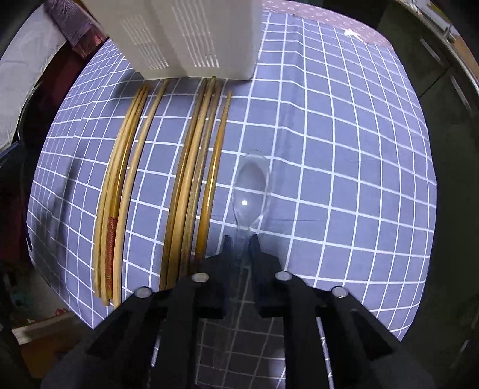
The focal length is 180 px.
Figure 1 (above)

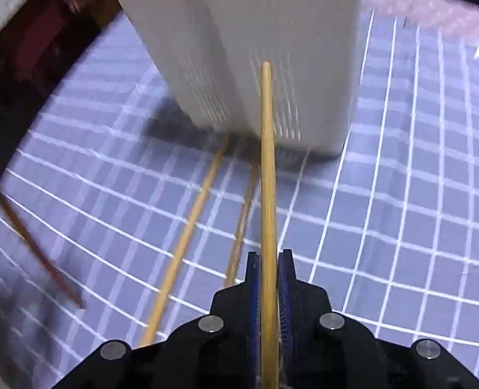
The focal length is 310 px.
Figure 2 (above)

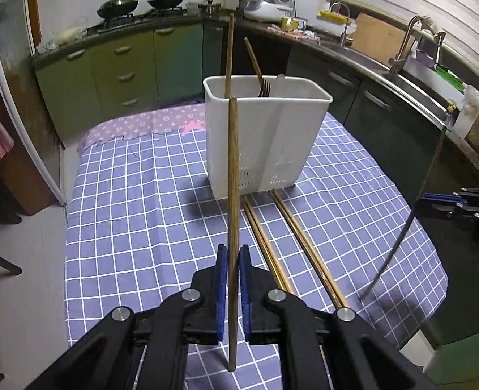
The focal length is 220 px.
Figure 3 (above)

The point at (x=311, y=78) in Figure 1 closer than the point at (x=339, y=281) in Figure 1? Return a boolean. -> false
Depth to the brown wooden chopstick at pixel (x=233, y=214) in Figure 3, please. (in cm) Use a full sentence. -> The brown wooden chopstick at pixel (x=233, y=214) in Figure 3 sits 13.0 cm from the camera.
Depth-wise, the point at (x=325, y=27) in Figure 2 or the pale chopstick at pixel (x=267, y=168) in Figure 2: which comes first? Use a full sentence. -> From the camera's viewpoint, the closer of the point at (x=325, y=27) in Figure 2 and the pale chopstick at pixel (x=267, y=168) in Figure 2 is the point at (x=325, y=27) in Figure 2.
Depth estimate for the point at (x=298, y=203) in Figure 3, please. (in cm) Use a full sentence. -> The estimated depth of the point at (x=298, y=203) in Figure 3 from the camera is 33.1 cm.
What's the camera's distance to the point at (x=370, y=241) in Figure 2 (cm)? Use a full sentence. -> The depth at the point at (x=370, y=241) in Figure 2 is 18.8 cm.
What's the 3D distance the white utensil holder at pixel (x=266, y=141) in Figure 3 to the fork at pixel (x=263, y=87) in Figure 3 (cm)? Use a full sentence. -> The white utensil holder at pixel (x=266, y=141) in Figure 3 and the fork at pixel (x=263, y=87) in Figure 3 are 6.7 cm apart.
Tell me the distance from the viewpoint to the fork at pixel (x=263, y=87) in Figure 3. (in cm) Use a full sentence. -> Measured from the camera, the fork at pixel (x=263, y=87) in Figure 3 is 24.6 cm away.
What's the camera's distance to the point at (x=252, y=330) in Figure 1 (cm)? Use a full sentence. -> From where the picture was taken, the point at (x=252, y=330) in Figure 1 is about 11.8 cm away.
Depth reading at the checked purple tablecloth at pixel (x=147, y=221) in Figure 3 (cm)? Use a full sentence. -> The depth of the checked purple tablecloth at pixel (x=147, y=221) in Figure 3 is 28.4 cm.
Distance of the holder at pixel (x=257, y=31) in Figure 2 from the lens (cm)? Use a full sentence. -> The distance between the lens and the holder at pixel (x=257, y=31) in Figure 2 is 13.6 cm.
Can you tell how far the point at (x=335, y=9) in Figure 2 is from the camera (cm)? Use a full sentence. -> In camera coordinates, the point at (x=335, y=9) in Figure 2 has a depth of 10.7 cm.
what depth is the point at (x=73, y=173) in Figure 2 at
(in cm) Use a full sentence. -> Looking through the camera, the point at (x=73, y=173) in Figure 2 is about 27.7 cm away.
